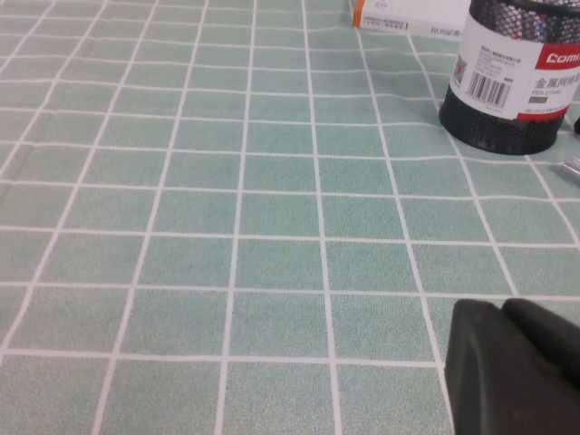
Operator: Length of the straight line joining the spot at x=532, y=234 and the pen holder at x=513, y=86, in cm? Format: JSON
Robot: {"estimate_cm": 10.1}
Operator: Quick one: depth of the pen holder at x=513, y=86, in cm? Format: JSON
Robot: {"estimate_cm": 35.6}
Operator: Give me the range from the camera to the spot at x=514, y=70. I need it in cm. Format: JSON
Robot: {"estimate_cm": 35.0}
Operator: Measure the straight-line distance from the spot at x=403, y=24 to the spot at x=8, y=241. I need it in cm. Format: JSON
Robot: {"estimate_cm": 40.5}
